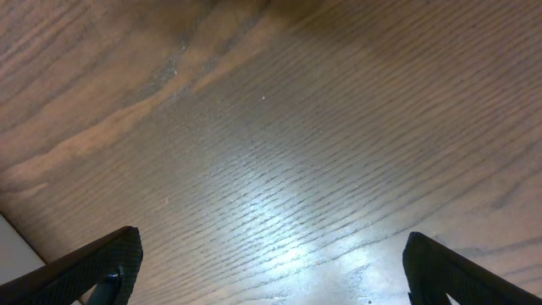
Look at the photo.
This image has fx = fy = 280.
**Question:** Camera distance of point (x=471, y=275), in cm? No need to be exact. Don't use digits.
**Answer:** Six centimetres

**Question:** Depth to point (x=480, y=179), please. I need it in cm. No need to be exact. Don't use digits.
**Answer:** Nineteen centimetres

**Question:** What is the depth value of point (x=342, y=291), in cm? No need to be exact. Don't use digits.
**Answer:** Twenty-two centimetres

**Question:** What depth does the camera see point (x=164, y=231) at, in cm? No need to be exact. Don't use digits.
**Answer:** Twenty-two centimetres

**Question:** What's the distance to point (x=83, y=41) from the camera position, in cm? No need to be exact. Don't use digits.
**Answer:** Eighteen centimetres

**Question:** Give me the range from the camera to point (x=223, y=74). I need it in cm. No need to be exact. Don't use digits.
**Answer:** Eighteen centimetres

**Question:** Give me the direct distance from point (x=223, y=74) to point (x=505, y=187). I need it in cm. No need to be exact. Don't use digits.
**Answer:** Twenty-one centimetres

